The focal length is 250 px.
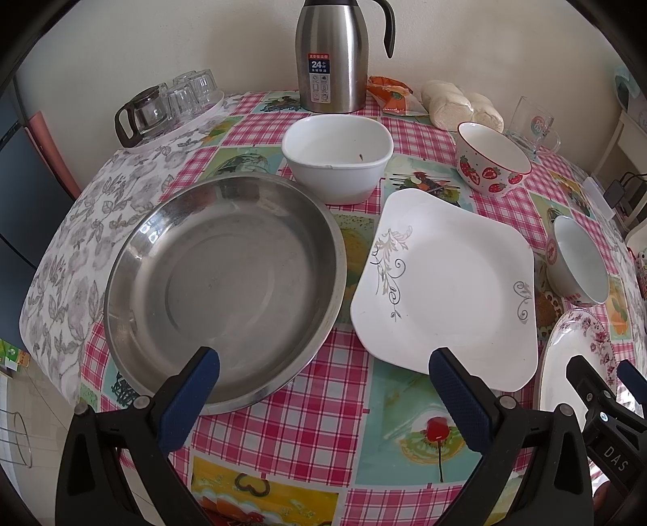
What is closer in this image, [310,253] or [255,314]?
[255,314]

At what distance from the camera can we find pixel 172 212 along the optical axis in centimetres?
23.5

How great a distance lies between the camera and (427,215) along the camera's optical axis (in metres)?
0.22

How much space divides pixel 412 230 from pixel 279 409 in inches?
7.58

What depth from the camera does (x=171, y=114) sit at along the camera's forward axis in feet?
1.17

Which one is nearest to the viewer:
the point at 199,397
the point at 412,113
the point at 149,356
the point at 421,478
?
the point at 199,397

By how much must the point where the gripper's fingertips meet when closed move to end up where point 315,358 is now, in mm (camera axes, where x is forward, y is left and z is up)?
(51, 5, -26)

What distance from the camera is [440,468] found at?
0.428 feet

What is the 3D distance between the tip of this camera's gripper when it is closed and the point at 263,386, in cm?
5.2

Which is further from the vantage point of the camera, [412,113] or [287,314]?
[412,113]

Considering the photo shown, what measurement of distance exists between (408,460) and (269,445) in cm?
10.2

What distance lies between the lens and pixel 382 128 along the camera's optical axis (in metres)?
0.23

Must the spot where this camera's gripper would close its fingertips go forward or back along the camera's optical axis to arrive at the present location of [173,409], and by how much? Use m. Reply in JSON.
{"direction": "back", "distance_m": 0.069}

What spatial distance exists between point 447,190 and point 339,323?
0.21 metres

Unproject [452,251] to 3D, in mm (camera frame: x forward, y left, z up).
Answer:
(216, -125, 25)

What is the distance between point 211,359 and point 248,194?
0.654ft

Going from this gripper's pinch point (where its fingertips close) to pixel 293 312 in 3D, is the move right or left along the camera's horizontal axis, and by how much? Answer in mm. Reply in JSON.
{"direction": "left", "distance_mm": 23}

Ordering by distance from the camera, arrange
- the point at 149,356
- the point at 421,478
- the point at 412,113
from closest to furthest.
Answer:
1. the point at 421,478
2. the point at 149,356
3. the point at 412,113

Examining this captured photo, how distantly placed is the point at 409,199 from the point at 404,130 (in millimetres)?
208

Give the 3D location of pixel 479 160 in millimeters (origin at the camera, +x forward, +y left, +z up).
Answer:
(221, -182, 136)

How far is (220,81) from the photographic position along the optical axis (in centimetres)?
44.6

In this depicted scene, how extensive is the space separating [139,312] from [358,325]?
8.25 inches

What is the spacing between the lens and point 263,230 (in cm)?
24.2

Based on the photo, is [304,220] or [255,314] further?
[304,220]

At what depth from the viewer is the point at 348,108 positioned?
36.5cm

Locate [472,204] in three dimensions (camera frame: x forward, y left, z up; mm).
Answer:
(257, -186, 92)

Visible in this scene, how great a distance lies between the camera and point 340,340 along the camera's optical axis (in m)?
0.19
